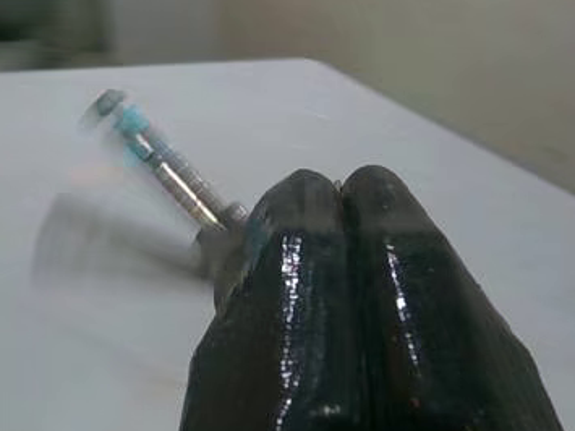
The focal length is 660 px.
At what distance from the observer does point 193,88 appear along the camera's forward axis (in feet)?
2.691

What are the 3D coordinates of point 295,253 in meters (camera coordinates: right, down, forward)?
(0.001, 0.004, 0.071)

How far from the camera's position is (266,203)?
87 millimetres

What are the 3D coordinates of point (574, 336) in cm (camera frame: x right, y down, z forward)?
(15.5, 6.5, 36.0)

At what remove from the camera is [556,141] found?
87.7 cm

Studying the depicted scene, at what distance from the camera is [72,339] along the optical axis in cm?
33.0

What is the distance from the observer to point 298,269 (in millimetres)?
69

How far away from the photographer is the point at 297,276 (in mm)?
69

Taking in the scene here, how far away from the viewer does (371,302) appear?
69 mm

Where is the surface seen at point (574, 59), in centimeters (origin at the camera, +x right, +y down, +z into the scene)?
(37.6, -20.5, 84.2)

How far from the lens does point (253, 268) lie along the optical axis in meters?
0.072

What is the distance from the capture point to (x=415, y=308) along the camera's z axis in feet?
0.219
